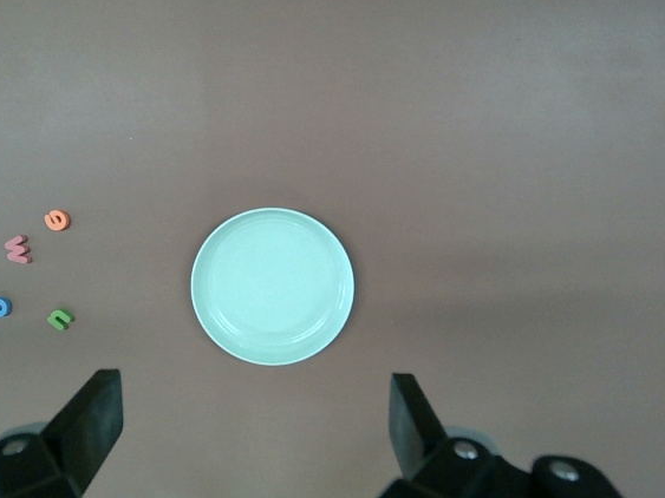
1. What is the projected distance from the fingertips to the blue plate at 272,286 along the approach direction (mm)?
408 mm
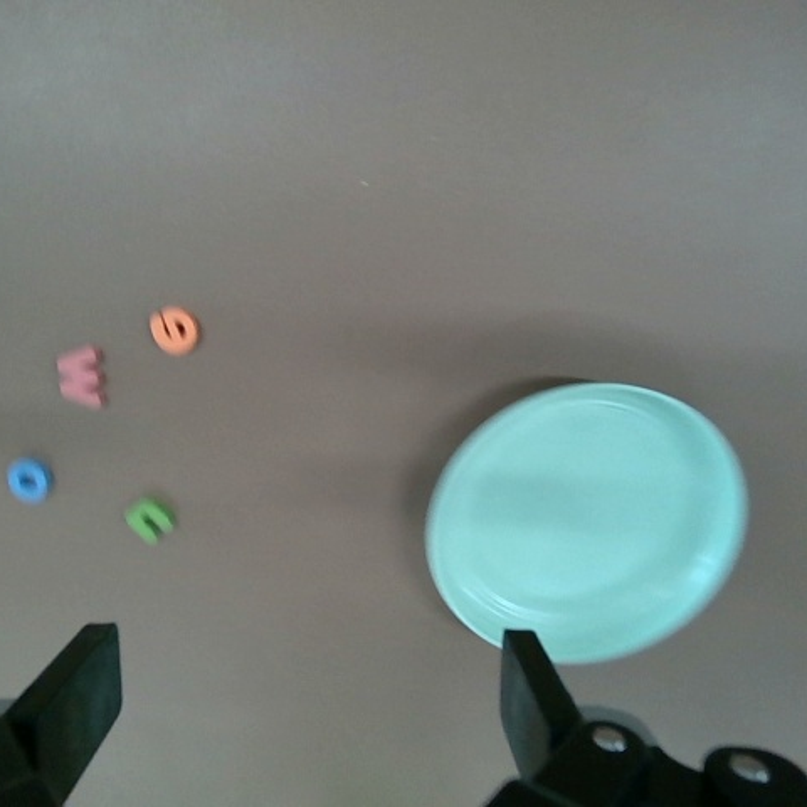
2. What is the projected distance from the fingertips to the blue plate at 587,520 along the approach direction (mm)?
262 mm
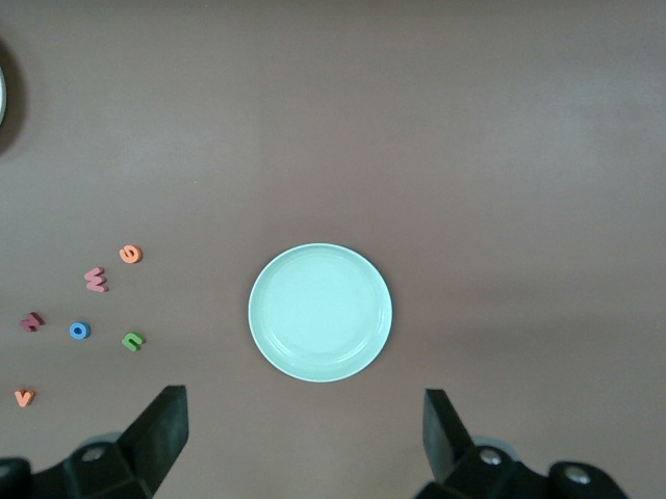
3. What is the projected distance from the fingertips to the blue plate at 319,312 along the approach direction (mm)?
408 mm
